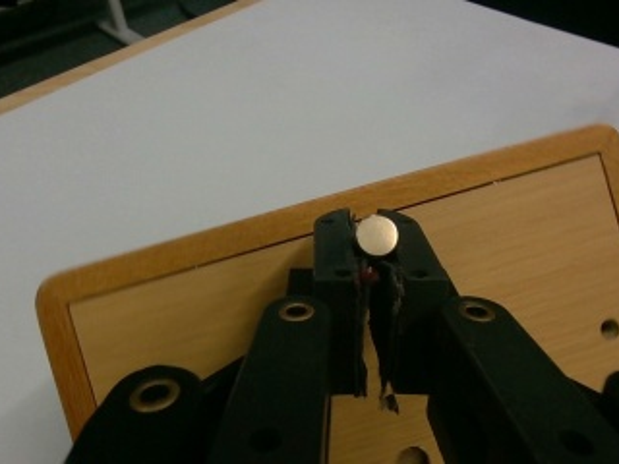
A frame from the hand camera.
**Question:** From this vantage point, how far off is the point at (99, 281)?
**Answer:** 0.105 metres

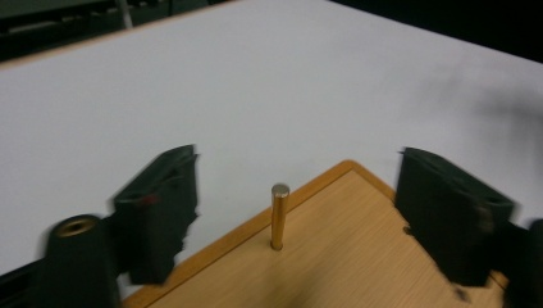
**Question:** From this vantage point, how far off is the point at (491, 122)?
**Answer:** 0.284 metres

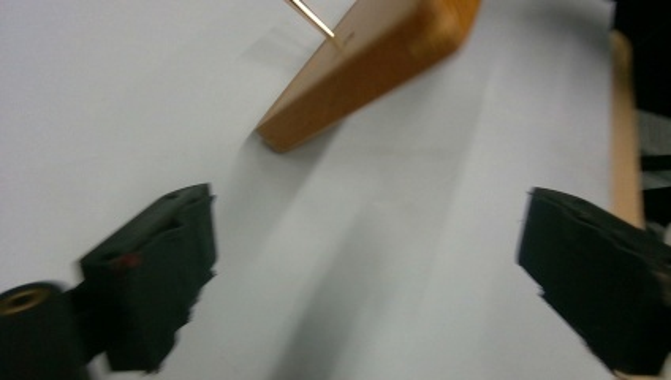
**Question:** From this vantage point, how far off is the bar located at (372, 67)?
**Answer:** 0.117 metres

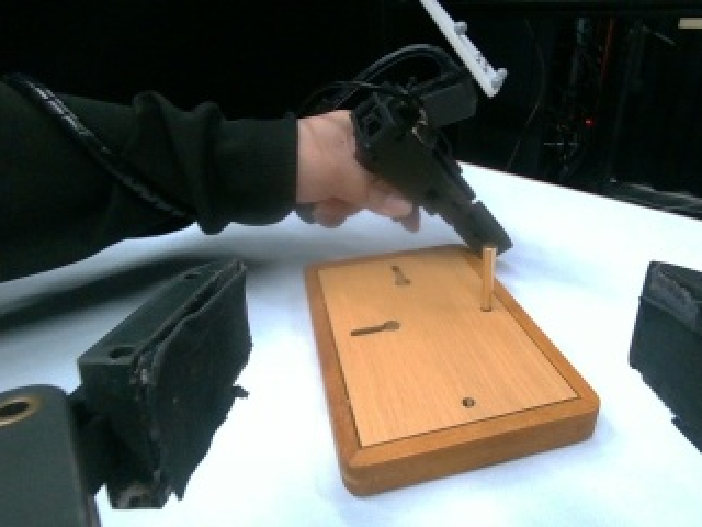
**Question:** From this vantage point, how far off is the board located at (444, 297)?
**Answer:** 0.291 metres

